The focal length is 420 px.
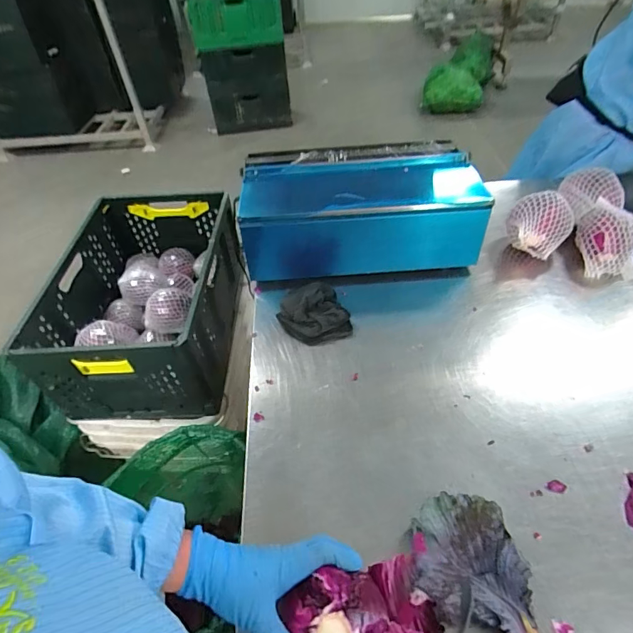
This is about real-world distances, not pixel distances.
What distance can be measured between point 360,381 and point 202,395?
0.468 metres

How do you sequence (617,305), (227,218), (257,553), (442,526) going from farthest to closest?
1. (227,218)
2. (617,305)
3. (442,526)
4. (257,553)

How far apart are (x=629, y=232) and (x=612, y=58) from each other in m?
0.473

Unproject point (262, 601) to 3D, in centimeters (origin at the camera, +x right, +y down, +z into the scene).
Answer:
(-5.2, 27.8, 40.7)

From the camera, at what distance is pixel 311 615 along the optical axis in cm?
41.3

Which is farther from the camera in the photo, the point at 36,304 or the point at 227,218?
the point at 227,218

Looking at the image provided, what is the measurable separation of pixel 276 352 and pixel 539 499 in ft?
1.600

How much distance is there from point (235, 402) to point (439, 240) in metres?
0.810

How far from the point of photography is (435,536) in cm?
55.3

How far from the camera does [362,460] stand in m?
0.648

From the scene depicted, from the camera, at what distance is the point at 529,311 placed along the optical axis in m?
0.848

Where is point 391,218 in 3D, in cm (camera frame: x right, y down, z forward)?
(14.9, -19.5, 82.8)

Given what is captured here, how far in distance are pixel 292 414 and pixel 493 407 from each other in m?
0.336

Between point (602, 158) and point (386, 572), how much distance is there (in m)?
1.199

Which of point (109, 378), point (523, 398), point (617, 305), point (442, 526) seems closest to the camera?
point (442, 526)

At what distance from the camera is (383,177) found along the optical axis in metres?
0.917

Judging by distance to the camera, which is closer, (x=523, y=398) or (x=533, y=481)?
(x=533, y=481)

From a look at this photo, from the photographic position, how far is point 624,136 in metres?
1.084

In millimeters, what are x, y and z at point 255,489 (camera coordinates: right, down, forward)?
(-91, 258, 621)

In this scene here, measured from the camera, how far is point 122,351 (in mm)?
889

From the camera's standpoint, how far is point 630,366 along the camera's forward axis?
2.464 ft

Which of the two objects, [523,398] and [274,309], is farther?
[274,309]

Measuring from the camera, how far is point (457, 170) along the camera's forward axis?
944mm
